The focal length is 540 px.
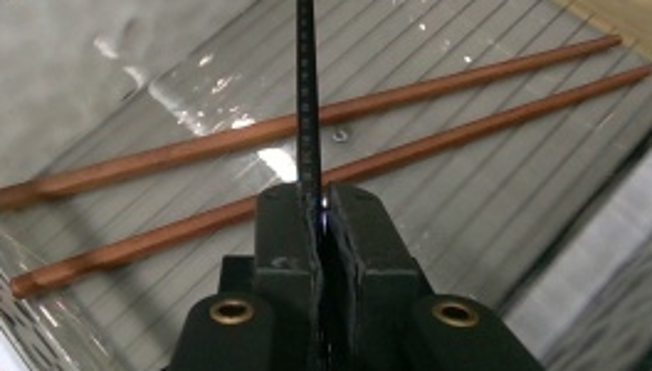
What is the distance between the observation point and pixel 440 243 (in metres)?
0.194

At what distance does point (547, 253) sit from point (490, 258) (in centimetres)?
1.9

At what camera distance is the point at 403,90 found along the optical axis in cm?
21.6

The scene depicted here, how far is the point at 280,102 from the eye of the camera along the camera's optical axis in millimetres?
217

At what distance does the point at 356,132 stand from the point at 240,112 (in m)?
0.047

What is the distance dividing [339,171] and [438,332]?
0.445 ft

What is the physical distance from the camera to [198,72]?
22.2cm

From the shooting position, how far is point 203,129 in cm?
21.1

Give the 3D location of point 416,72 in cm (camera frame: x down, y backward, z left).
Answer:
(-4.6, -22.4, -3.6)

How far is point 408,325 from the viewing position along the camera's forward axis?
7.1cm

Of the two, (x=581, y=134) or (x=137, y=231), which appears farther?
(x=581, y=134)

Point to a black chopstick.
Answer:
(305, 38)

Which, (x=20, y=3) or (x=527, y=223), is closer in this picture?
(x=20, y=3)

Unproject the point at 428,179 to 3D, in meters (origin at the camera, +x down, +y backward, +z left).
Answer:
(-0.002, -0.204, -0.037)

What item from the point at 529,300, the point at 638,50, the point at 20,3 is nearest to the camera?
the point at 20,3

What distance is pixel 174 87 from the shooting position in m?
0.218

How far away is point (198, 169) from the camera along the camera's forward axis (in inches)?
7.97

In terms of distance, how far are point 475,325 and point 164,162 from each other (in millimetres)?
151
